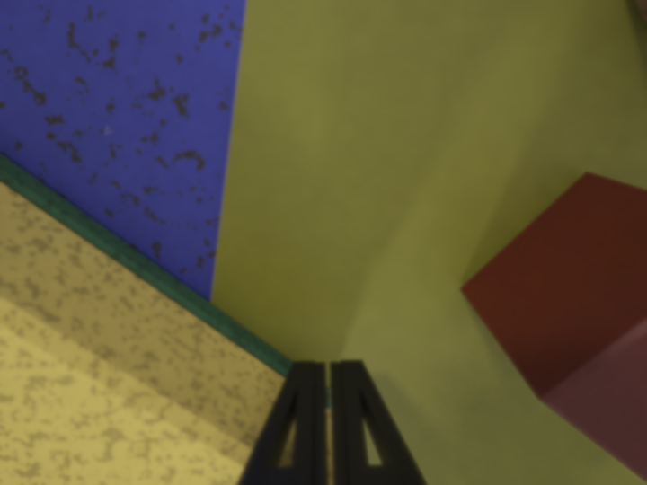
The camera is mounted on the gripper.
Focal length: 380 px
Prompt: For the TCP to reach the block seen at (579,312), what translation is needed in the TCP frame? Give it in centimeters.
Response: 3.8 to the right, 2.1 up, 1.1 back

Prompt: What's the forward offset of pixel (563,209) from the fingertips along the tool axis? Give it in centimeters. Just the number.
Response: 1.1

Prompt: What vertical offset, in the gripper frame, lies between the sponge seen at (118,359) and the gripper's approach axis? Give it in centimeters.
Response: 1.4 up

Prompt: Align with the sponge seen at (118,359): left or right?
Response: left

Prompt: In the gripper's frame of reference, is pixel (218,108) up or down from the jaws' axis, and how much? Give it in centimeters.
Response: 4.8 up

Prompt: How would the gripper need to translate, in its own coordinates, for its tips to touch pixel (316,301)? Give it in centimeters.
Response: 0.2 to the left, 0.7 up, 1.4 forward

